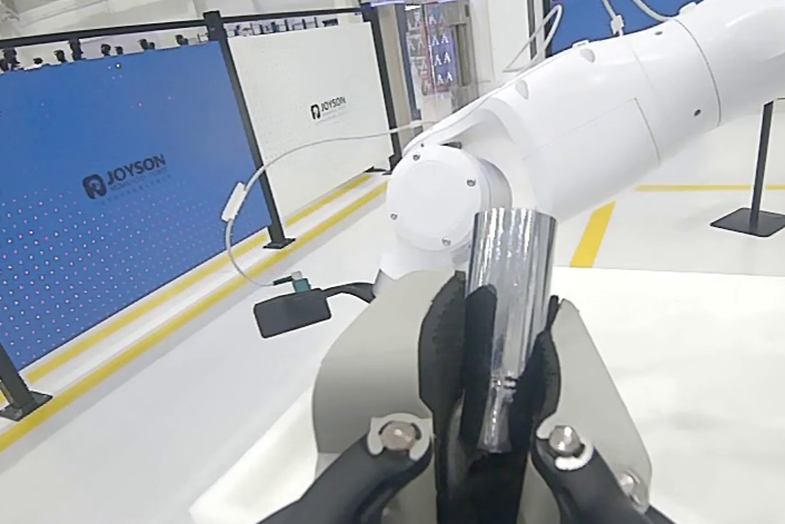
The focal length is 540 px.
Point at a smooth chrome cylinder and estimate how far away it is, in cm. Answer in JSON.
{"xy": [510, 262], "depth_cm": 12.1}
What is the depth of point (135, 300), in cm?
226.7
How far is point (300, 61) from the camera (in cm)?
304.0
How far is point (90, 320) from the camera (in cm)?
209.9
